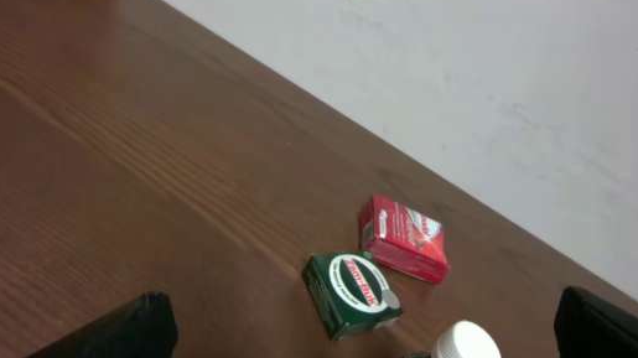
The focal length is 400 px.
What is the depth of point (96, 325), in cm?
7.3
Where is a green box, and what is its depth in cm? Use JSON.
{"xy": [357, 302], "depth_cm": 30.1}
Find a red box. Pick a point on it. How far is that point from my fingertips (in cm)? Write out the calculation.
Where the fingertips would meet: at (353, 310), depth: about 9.5 cm
Red box: at (400, 234), depth: about 38.4 cm
Forward = object depth - fingertip depth = 38.4 - 9.5 = 28.9 cm
Right of the fingertips: about 4.2 cm
Down from the fingertips: about 3.0 cm
Straight-line distance = sqrt(forward^2 + right^2 + down^2) = sqrt(28.9^2 + 4.2^2 + 3.0^2) = 29.4 cm
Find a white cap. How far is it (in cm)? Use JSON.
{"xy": [465, 357], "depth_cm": 19.1}
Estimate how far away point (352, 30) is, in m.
0.586
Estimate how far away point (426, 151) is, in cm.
62.8
